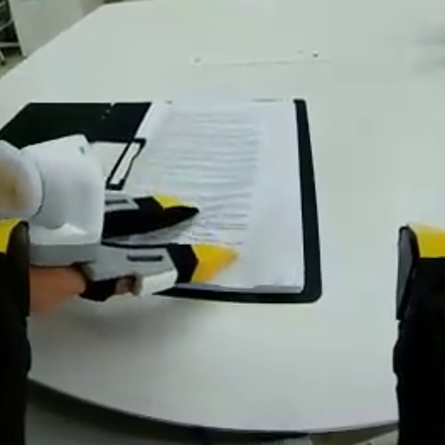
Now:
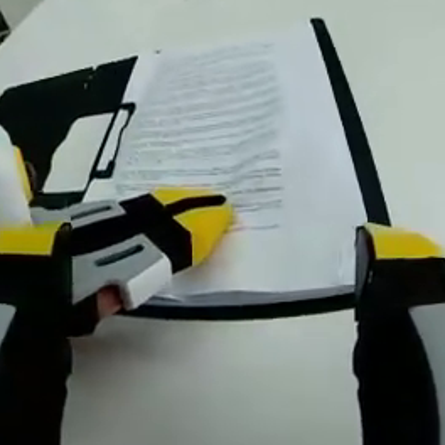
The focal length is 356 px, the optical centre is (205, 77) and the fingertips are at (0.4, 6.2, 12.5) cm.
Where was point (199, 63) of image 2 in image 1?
[200, 119]
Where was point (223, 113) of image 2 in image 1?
[213, 160]
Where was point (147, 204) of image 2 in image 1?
[152, 205]
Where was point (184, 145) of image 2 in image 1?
[180, 177]
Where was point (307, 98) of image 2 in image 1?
[278, 162]
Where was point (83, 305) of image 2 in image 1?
[106, 283]
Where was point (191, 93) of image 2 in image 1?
[191, 140]
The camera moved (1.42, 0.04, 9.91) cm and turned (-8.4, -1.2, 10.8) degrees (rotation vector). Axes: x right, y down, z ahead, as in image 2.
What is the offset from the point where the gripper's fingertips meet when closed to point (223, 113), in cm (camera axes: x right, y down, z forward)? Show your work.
Match in image 1: (213, 160)
Lens distortion: too large to triangulate
Depth ≈ 30.6 cm
Right of the camera = (x - centre x) * depth / focal length = (223 - 205) * 30.6 / 356 = 1.5 cm
Down from the camera = (y - centre y) * depth / focal length = (113 - 77) * 30.6 / 356 = 3.1 cm
Offset = (right, down, depth) - fingertips = (1.5, 3.1, 30.6) - (0.4, 6.2, 12.5) = (1.1, -3.1, 18.1) cm
Between the fingers? no
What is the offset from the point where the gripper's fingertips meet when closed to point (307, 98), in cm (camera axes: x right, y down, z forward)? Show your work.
Match in image 1: (278, 162)
Lens distortion: too large to triangulate
Depth ≈ 29.0 cm
Right of the camera ≈ 8.5 cm
Down from the camera ≈ 1.8 cm
Offset = (right, down, depth) - fingertips = (8.5, 1.8, 29.0) - (0.4, 6.2, 12.5) = (8.1, -4.4, 16.5) cm
Between the fingers? no
